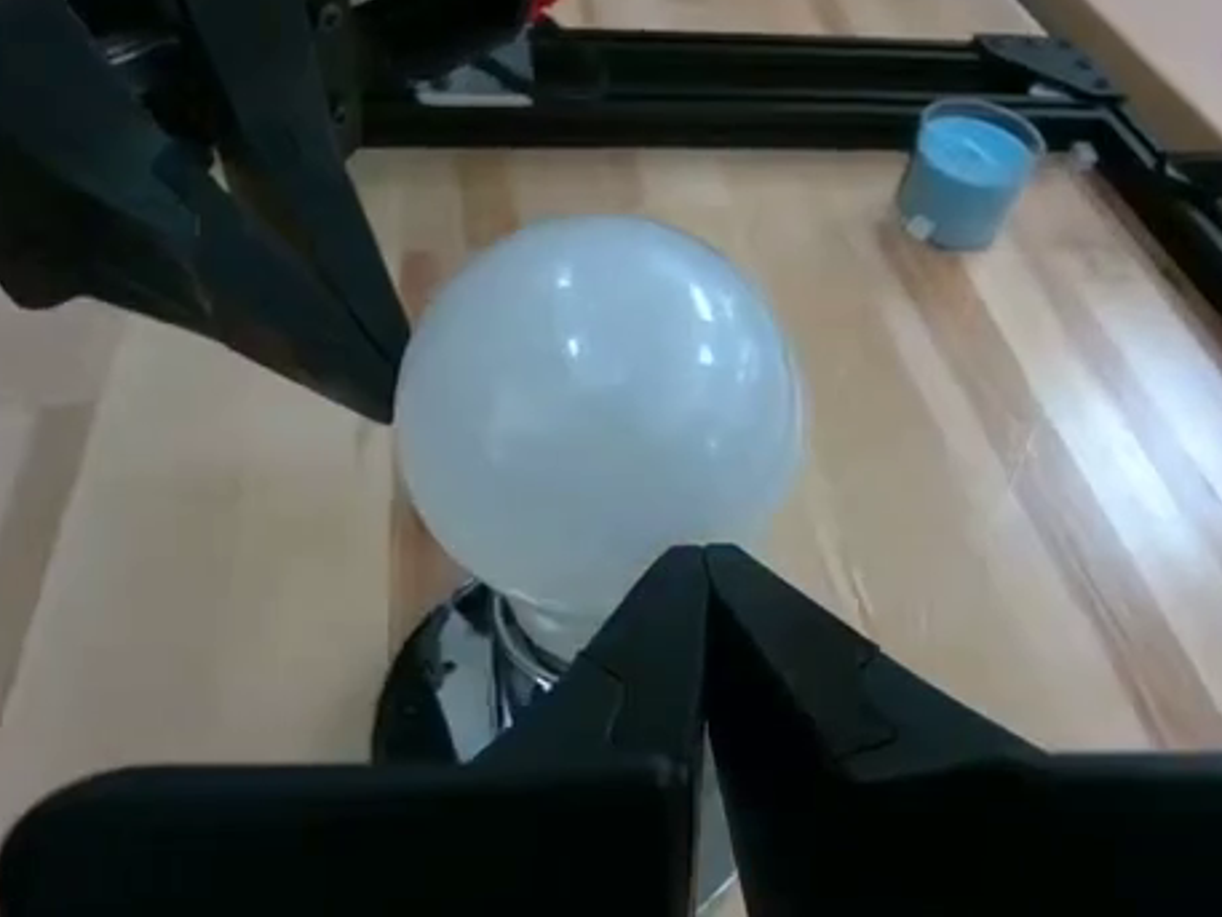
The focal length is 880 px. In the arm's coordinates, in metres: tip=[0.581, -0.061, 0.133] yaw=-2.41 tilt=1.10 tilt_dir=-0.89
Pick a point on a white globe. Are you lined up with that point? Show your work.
White globe: pixel (600, 413)
Spot straight below the gripper: (631, 878)
Error right in the image ≈ -0.017 m
Error up in the image ≈ 0.020 m
Image right, in the arm's axes = (cos(yaw), sin(yaw)) = (cos(-2.41), sin(-2.41)) = (-0.744, -0.668)
Image up, in the arm's axes = (-sin(yaw), cos(yaw)) = (0.668, -0.744)
Move = error right × image right + error up × image up = -0.017 × (-0.744, -0.668) + 0.020 × (0.668, -0.744) = (0.026, -0.004) m
New position = tip + move = (0.581, -0.061) + (0.026, -0.004) = (0.607, -0.065) m
Length of the move = √(0.026² + (-0.004)²) = 0.026 m
Lined up (within 0.02 m)? 0.026 ≥ 0.02, so no
